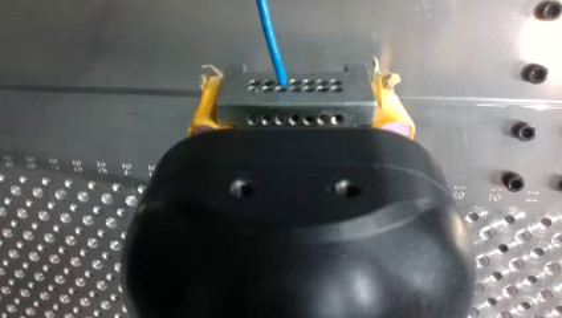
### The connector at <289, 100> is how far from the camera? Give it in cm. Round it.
12 centimeters

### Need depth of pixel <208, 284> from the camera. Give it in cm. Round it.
7 centimeters

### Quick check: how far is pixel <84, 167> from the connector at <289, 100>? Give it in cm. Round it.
23 centimeters

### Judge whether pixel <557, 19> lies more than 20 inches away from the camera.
No

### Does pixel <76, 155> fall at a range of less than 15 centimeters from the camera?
No

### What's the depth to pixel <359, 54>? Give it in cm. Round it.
23 centimeters

